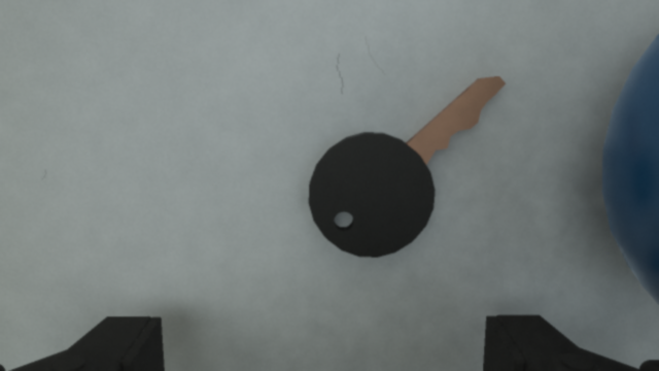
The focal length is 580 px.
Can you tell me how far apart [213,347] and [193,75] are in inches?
2.29

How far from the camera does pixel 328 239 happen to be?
117 mm

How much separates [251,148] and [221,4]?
0.029 meters

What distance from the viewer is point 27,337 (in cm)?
12.4

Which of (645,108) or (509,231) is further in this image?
(509,231)

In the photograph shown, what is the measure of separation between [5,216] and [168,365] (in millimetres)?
46

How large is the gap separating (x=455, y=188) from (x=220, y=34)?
5.6cm

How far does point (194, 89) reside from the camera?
115mm

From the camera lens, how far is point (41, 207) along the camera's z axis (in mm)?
119

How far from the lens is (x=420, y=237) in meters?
0.121

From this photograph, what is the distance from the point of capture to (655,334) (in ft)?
0.413

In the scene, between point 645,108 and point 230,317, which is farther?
point 230,317

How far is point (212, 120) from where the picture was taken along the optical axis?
0.116 metres

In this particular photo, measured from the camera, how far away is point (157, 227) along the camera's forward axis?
0.120 metres

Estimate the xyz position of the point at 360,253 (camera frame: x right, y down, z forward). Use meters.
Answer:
(0.006, 0.014, 0.118)

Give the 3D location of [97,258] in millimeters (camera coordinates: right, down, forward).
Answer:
(-49, 15, 121)

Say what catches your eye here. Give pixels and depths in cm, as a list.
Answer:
- key (388, 178): 11.5 cm

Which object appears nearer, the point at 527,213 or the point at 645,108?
the point at 645,108
